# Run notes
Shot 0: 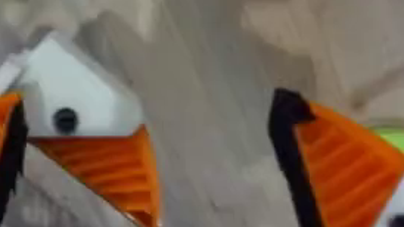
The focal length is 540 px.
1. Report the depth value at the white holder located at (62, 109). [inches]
around 8.4 inches
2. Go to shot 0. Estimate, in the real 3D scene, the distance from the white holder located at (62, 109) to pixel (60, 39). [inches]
around 1.1 inches
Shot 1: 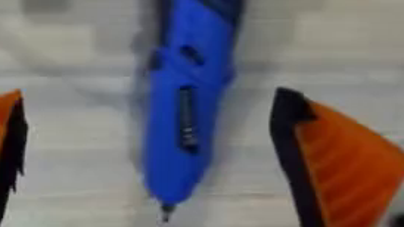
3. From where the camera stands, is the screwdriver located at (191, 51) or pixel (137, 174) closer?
the screwdriver located at (191, 51)
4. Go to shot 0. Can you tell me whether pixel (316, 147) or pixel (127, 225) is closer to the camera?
pixel (316, 147)
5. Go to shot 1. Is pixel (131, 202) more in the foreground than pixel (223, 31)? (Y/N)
N
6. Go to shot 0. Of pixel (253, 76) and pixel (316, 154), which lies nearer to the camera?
pixel (316, 154)
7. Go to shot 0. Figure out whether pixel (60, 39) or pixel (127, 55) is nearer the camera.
pixel (60, 39)
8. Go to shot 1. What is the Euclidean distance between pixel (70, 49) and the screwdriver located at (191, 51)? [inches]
around 3.2 inches
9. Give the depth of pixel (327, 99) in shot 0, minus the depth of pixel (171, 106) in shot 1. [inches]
2.9 inches
